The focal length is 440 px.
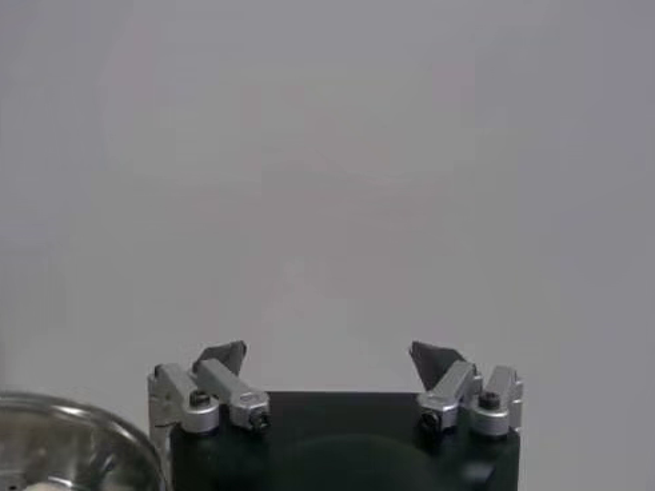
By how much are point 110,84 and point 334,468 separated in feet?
2.47

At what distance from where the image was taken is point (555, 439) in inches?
14.12

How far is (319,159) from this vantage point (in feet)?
1.61

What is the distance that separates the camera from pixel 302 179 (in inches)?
19.66

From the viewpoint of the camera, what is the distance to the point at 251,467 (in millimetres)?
124

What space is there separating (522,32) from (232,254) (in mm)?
385

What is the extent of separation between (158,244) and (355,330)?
32.6 centimetres

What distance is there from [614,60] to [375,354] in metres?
0.33

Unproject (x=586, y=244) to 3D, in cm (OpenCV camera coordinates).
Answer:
(20.8, 0.0, 35.8)

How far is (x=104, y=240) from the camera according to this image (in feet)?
2.22

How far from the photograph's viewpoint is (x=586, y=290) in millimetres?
355

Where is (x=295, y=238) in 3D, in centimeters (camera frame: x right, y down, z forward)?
(-3.7, -0.8, 49.7)

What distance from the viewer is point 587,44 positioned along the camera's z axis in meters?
0.38

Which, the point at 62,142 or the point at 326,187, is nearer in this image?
the point at 326,187

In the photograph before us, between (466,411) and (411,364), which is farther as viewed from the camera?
(411,364)

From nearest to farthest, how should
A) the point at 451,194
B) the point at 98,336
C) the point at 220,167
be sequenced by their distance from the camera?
the point at 451,194
the point at 220,167
the point at 98,336

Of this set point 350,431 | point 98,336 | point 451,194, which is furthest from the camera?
point 98,336

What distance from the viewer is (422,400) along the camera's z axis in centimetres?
15.9

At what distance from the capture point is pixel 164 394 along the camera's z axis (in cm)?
16.0

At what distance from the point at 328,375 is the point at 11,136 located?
823 millimetres

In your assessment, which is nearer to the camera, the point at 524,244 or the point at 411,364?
the point at 524,244

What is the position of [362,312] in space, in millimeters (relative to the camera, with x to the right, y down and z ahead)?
(35, 69, 450)

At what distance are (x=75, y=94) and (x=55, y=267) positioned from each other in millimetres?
307
